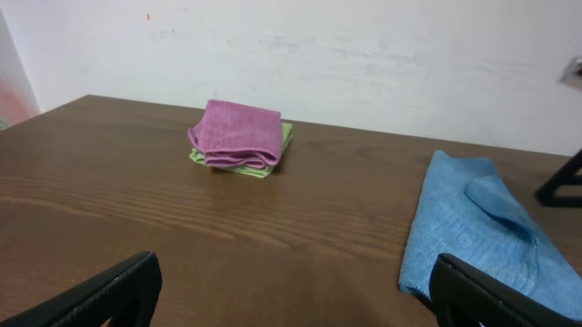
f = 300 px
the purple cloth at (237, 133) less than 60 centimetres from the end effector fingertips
yes

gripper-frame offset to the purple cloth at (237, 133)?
8.1 centimetres to the left; 7.6 centimetres down; 33.3 centimetres forward

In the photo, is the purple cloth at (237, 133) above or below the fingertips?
above

